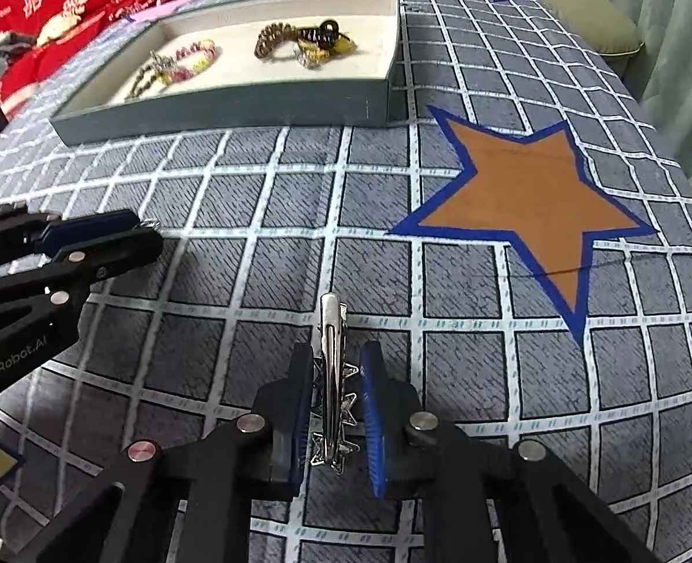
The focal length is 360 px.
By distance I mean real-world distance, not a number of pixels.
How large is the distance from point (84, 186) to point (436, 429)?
270 millimetres

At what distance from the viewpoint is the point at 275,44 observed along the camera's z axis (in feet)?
0.792

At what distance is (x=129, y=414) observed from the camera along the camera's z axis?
130 mm

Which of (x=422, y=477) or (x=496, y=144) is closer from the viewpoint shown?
(x=422, y=477)

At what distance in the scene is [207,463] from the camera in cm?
6.4

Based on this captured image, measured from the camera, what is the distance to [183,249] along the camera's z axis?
17.0 centimetres

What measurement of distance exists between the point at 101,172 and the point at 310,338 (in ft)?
0.668

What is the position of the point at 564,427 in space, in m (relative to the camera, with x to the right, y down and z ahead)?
(0.088, 0.059, 0.116)

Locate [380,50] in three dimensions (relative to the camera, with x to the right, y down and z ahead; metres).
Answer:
(0.030, -0.190, 0.252)

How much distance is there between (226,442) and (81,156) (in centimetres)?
28.5

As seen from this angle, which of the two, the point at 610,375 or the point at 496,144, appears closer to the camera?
the point at 610,375

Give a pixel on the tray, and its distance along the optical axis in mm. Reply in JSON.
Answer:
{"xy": [226, 112], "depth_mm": 201}

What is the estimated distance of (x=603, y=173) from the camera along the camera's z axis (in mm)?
178

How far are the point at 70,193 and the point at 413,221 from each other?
0.245 meters

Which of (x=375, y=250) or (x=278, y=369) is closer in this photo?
(x=278, y=369)

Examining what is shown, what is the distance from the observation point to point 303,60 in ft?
0.795

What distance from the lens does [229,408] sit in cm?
13.1

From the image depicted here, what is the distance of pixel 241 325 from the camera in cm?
14.8
